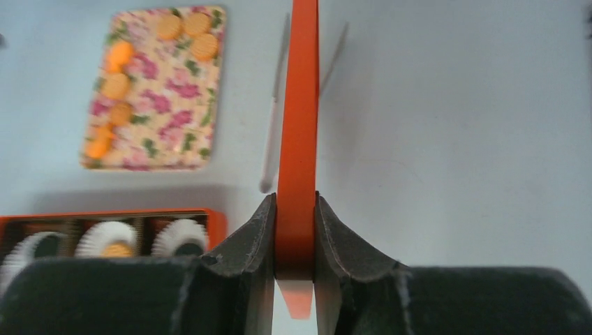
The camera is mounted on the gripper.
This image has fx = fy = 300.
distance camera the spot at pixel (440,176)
From the lens, the spot at pixel (440,176) is about 0.419 metres away.
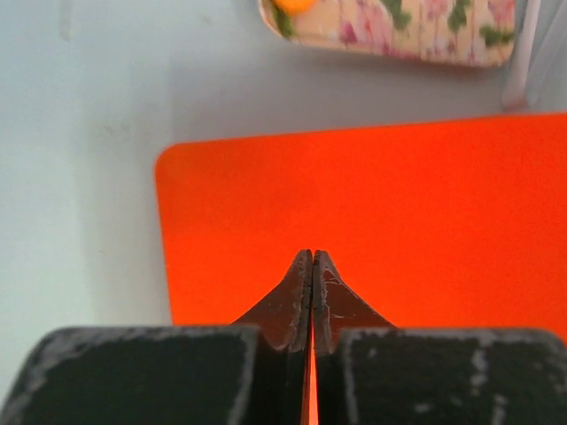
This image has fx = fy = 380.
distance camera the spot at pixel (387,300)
From the lens, the spot at pixel (387,300) is about 0.216 metres away.
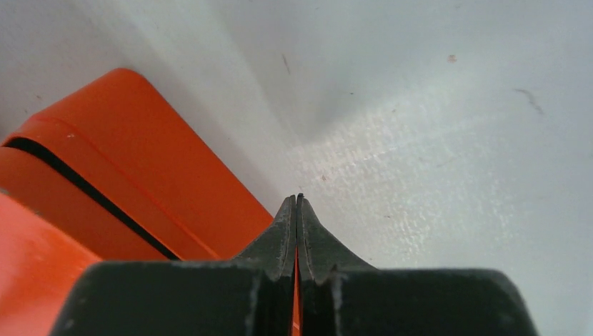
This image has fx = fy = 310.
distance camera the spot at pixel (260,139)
From the lens, the spot at pixel (260,139) is about 0.166 metres away.
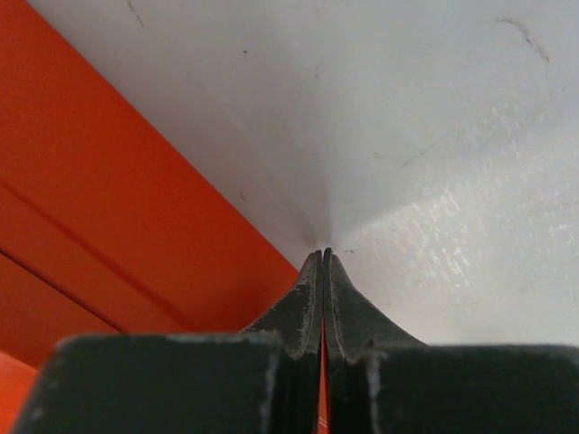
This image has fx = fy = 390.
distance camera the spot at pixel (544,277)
From the lens, the spot at pixel (544,277) is about 0.140 metres away.
